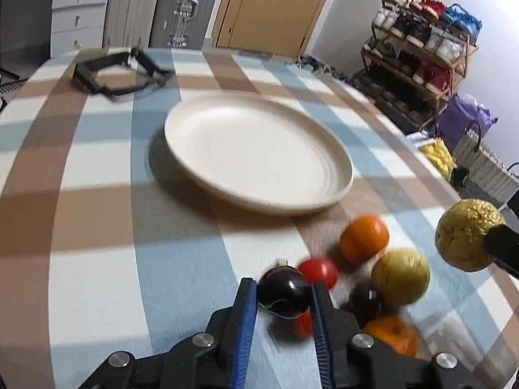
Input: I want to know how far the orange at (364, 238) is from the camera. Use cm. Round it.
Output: 21cm
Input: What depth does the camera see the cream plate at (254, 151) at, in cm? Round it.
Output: 29cm
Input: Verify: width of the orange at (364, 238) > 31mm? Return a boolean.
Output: True
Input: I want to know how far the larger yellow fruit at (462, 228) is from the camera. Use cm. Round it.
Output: 16cm
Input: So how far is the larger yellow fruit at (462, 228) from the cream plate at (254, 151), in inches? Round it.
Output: 8in
